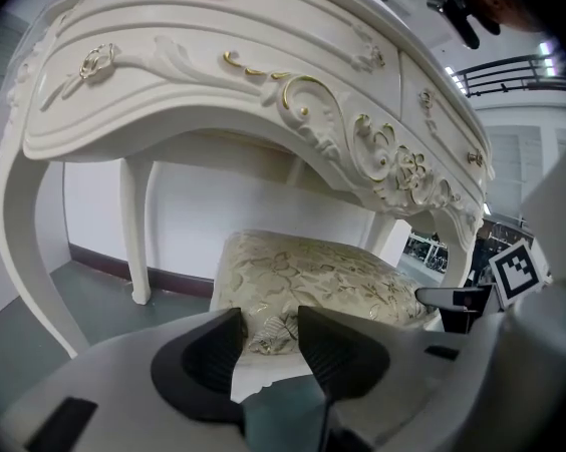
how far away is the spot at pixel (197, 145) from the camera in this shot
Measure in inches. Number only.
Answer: 13.8
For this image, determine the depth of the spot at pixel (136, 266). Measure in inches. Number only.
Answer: 14.1
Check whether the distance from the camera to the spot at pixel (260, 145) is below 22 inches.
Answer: Yes.
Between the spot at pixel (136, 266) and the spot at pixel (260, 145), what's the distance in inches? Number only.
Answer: 21.4
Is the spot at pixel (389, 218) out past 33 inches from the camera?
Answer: No.
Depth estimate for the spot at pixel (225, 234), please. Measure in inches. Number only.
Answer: 21.4
